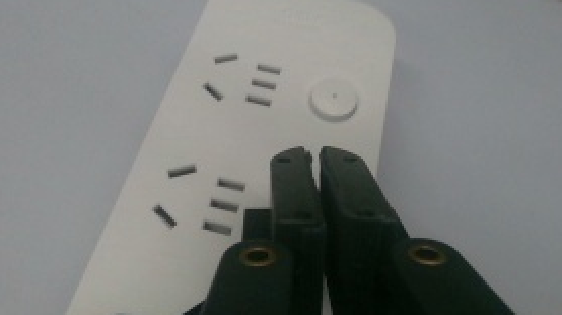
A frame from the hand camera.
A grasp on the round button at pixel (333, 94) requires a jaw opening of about 1.4 cm.
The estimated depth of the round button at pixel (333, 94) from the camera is 13.5 cm.
